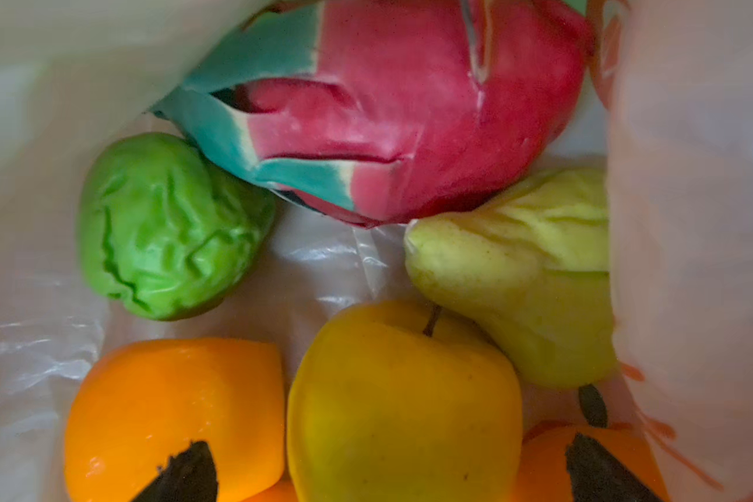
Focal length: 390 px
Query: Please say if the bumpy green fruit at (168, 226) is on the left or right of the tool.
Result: Left.
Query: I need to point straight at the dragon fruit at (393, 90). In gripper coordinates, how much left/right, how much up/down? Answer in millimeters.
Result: 1mm right, 72mm up.
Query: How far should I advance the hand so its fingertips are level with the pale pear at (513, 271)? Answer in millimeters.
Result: 33mm.
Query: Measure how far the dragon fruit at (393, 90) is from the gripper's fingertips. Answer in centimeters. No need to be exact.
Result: 9cm.
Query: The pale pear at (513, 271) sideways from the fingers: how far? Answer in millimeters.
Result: 36mm right.
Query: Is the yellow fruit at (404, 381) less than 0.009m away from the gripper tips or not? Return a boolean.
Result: False
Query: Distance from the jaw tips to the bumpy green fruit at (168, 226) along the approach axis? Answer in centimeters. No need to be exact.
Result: 6cm.
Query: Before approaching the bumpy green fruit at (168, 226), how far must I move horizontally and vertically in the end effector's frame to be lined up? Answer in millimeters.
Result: 78mm left, 28mm up.
